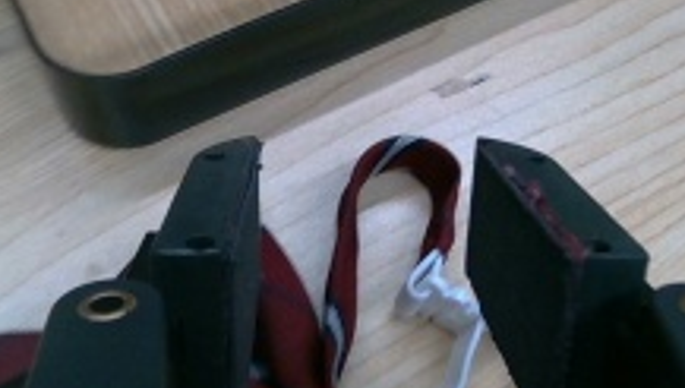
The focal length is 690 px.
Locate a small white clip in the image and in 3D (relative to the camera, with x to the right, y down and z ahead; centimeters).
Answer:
(434, 291), at (1.9, 2.1, 15.1)

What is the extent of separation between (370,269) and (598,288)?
0.10 meters

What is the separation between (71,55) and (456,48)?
0.358ft

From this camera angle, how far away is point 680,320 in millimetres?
69

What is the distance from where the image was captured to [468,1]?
0.688ft

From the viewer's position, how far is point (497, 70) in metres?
0.20

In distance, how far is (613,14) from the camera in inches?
8.63

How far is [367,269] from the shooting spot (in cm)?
16.7

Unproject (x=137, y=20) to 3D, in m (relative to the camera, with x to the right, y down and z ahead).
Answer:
(-0.056, -0.047, 0.182)

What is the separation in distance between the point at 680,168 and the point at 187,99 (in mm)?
134

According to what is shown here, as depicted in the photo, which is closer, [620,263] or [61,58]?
[620,263]

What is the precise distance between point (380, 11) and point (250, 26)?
43 mm

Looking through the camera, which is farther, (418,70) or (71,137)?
(418,70)

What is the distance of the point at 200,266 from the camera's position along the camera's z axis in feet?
0.24

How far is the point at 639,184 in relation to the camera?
189 mm

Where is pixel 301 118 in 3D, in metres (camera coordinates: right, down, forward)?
(-0.011, -0.021, 0.185)

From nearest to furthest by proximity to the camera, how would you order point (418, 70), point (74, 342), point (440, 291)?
point (74, 342) → point (440, 291) → point (418, 70)

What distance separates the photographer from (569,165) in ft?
0.62
